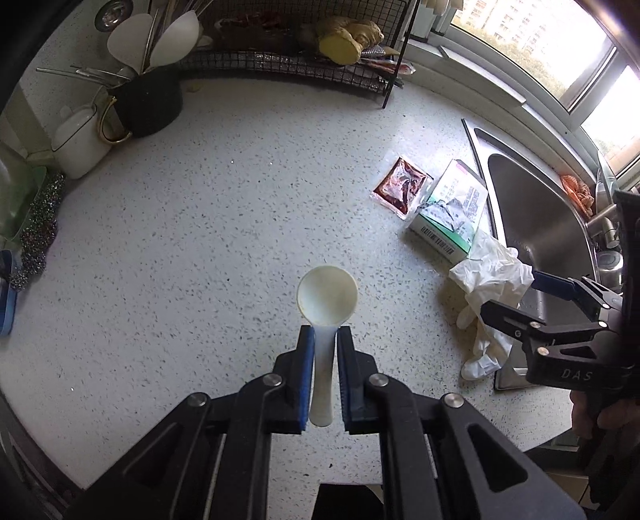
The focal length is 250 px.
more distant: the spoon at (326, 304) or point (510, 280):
point (510, 280)
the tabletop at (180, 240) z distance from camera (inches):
6.7
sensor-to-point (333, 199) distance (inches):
8.0
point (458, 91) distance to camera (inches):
12.1
